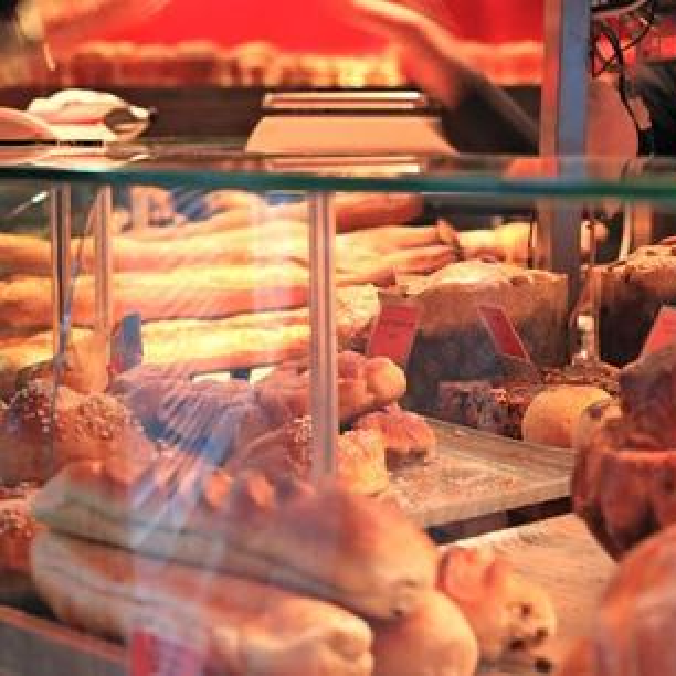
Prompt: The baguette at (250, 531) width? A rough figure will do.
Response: Approx. 7 centimeters.

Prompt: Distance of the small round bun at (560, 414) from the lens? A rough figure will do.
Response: Approx. 213 centimeters.

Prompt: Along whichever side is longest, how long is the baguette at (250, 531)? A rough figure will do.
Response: Approx. 26 centimeters.

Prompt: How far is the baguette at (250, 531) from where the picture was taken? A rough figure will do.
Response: Approx. 164 centimeters.

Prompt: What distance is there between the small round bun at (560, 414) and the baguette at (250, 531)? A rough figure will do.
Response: Approx. 54 centimeters.

